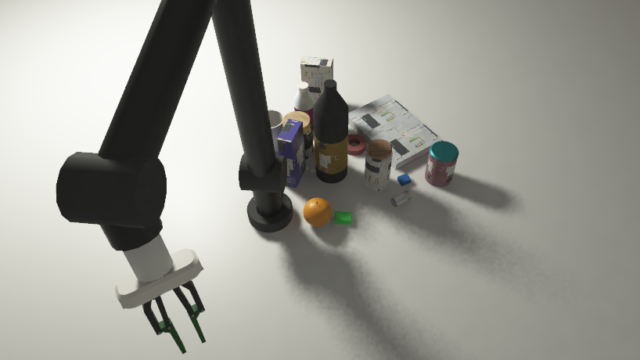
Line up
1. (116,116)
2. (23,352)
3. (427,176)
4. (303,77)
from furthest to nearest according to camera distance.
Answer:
(303,77), (427,176), (23,352), (116,116)

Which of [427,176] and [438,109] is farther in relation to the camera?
[438,109]

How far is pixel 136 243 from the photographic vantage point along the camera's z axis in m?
0.62

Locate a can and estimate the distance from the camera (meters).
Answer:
[441,163], 1.259 meters

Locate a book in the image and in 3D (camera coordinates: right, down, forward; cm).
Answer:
(393, 129), at (21.7, -14.8, 144.2)

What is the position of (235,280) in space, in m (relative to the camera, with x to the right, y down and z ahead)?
(-0.198, 0.237, 1.168)

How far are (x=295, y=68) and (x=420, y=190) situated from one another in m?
0.65

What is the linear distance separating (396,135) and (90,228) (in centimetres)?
86.4

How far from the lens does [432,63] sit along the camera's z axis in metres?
1.69

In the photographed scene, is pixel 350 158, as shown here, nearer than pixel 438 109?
Yes

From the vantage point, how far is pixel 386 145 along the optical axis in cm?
124.6

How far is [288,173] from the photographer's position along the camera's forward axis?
1.30 metres

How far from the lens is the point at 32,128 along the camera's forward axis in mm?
1527

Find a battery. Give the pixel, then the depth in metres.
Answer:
(400, 198), 1.280 metres

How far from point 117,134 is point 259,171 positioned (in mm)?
516

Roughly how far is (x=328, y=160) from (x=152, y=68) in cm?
70.4

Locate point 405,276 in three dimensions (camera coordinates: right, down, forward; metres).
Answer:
(0.202, 0.227, 1.161)

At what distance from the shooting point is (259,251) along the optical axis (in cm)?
121.7

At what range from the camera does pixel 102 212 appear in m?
0.58

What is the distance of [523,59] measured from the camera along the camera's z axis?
1688 millimetres
